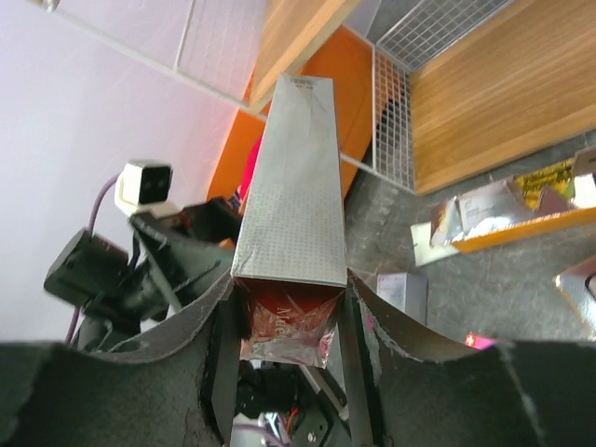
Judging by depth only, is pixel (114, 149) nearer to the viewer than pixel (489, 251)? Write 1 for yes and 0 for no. 0
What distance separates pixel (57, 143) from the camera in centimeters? 59.8
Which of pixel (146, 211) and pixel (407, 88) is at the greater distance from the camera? pixel (407, 88)
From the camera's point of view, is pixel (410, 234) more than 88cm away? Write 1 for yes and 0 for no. 0
